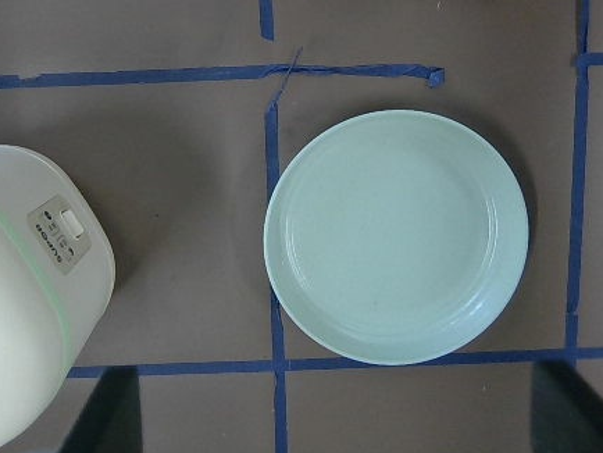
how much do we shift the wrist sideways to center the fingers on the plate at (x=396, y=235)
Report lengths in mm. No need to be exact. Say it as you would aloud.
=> seventy-five millimetres right
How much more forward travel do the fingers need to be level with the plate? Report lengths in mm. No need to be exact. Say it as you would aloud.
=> three hundred forty millimetres
